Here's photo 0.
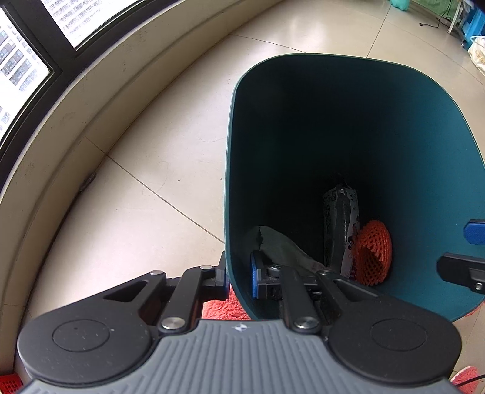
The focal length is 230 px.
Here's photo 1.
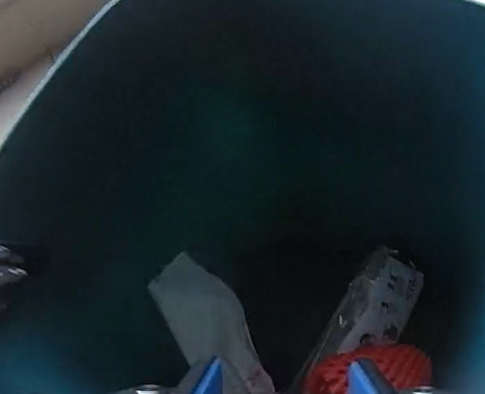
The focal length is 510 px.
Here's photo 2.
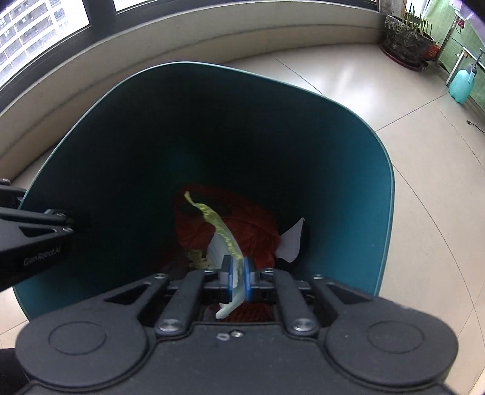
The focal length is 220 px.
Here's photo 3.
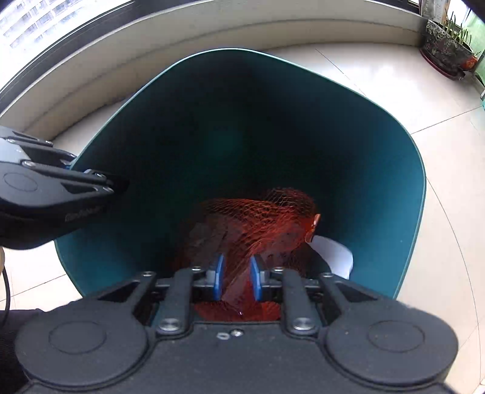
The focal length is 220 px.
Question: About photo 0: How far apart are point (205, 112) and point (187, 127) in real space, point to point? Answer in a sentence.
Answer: The estimated distance from point (187, 127) to point (205, 112) is 2.4 inches.

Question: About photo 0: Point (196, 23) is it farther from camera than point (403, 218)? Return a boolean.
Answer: true

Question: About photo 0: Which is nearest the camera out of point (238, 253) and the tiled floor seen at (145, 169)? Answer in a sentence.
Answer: Out of point (238, 253) and the tiled floor seen at (145, 169), closest to the camera is point (238, 253).

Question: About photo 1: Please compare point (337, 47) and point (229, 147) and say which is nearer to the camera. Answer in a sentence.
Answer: Of point (337, 47) and point (229, 147), the lower depth value goes to point (337, 47).

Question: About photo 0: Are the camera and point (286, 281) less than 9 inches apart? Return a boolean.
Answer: true

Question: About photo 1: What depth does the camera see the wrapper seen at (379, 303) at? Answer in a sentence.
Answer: From the look of it, the wrapper seen at (379, 303) is 14.9 inches from the camera.

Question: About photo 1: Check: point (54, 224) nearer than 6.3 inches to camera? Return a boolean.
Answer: false

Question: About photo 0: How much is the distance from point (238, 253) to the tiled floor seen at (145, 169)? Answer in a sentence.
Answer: The tiled floor seen at (145, 169) lies at a distance from point (238, 253) of about 17.2 inches.

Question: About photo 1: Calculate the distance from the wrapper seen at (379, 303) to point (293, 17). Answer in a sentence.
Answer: The segment joining the wrapper seen at (379, 303) and point (293, 17) has a length of 8.9 inches.

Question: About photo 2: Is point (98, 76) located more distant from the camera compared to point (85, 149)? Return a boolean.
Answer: true

